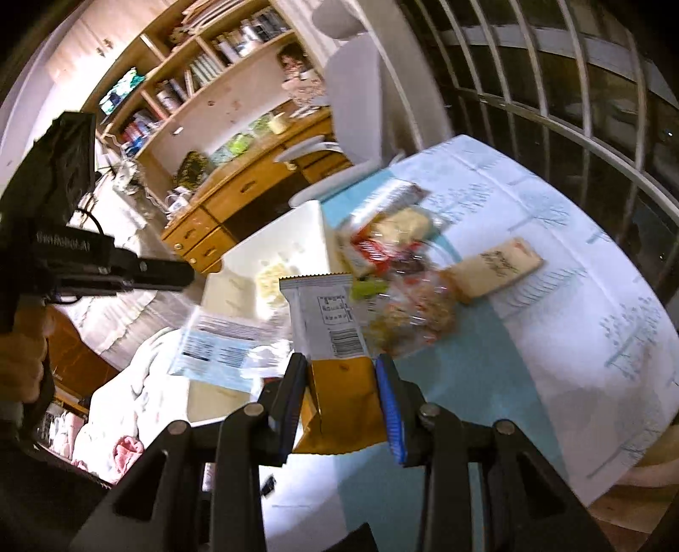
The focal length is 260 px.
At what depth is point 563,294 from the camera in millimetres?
216

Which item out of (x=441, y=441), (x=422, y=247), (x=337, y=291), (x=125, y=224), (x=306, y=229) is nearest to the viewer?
(x=441, y=441)

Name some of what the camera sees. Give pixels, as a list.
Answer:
- white storage box (316, 232)

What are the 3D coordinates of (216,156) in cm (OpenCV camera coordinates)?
(-78.0, -84.9, 133.7)

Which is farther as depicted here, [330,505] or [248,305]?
[248,305]

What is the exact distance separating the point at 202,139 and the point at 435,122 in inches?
54.94

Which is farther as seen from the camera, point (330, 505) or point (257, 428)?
point (330, 505)

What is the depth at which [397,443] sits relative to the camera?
0.230ft

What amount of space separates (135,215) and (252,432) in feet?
5.135

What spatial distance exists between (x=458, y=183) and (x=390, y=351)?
0.315 meters

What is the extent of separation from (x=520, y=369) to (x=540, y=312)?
0.228 feet

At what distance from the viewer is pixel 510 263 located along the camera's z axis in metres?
0.259

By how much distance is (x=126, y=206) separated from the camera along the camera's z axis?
3.327 ft

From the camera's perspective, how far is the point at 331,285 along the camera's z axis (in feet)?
0.517

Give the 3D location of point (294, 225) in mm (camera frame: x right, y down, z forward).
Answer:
(-80, -114, 430)

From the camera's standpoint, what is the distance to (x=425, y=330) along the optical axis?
0.262 metres

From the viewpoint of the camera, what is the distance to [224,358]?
319mm

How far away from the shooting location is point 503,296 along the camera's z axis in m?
0.256
